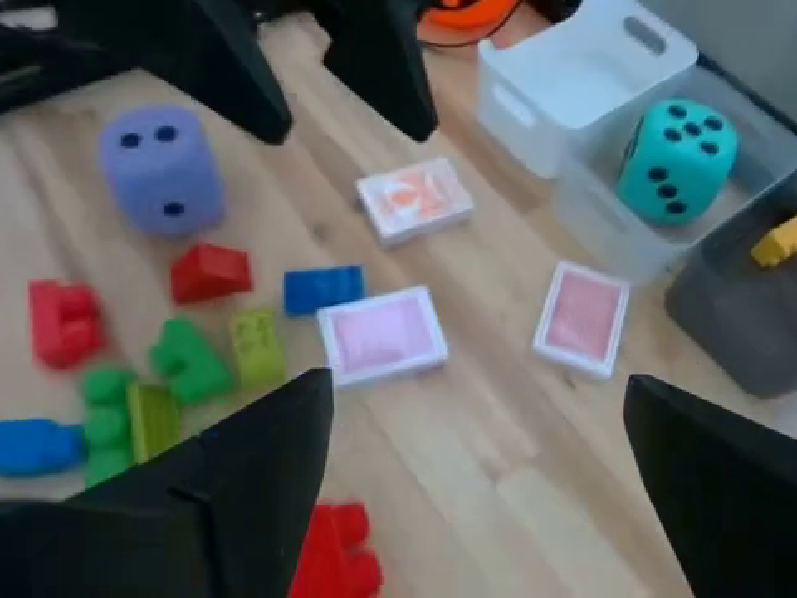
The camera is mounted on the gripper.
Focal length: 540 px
Q1. Which way, right or left, is the correct direction to pan the camera to centre the toys?
A1. Left.

Q2. Is it wrong to say that the teal die @ <679, 142> sits right of the toys from the camera's point of view?
A2. No.

Q3. Starting a slow upward pan at the bottom of the picture, which would a viewer see before the other: the toys or the teal die @ <679, 142>?
A3. The toys.

Q4. After giving the photo a quarter turn to the right, is the gripper above or below the teal die @ <679, 142>?
A4. Above.

